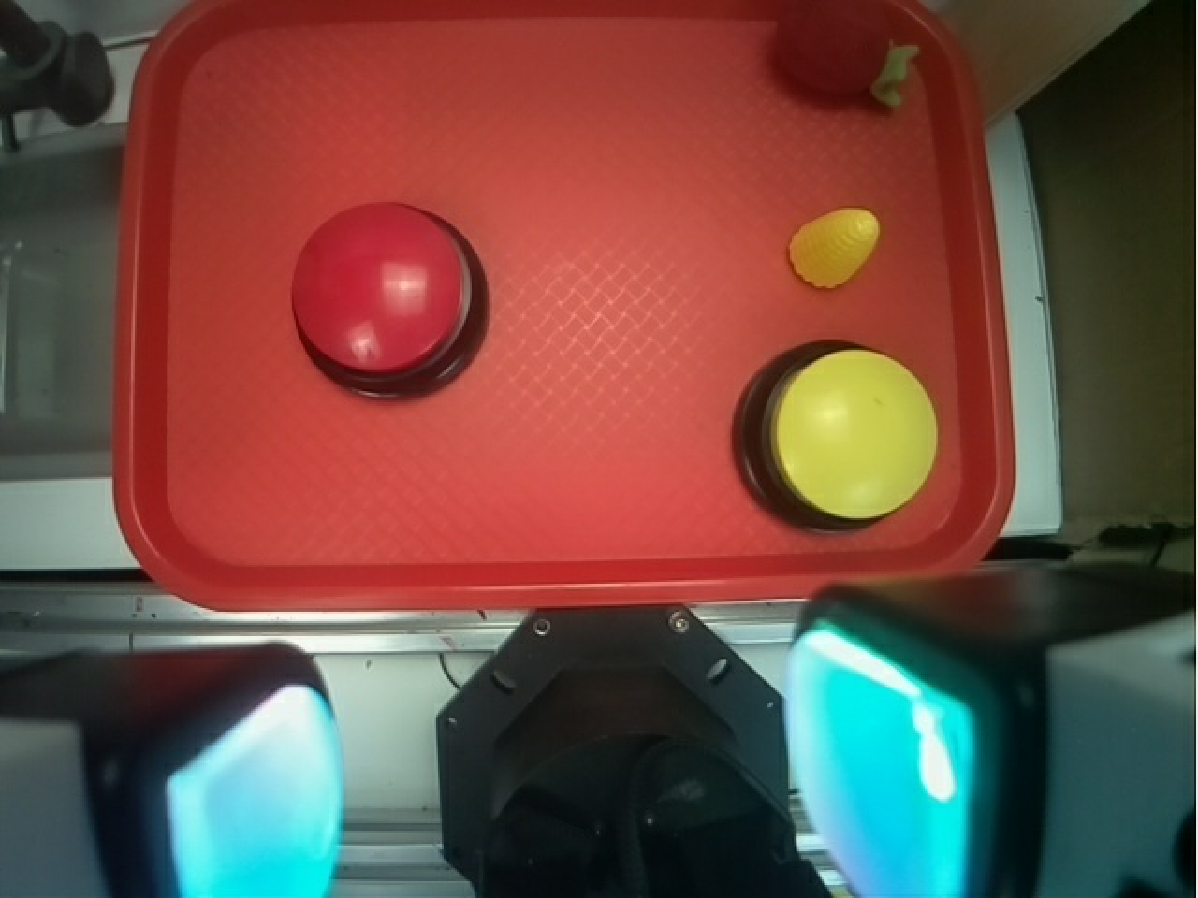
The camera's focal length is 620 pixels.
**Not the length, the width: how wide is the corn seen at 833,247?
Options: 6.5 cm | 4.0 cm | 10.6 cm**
4.0 cm

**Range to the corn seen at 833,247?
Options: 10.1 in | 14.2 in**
10.1 in

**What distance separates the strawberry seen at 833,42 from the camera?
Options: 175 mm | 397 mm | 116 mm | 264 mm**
264 mm

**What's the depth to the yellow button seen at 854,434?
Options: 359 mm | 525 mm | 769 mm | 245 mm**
245 mm

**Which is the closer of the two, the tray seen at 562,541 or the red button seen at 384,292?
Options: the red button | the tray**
the red button

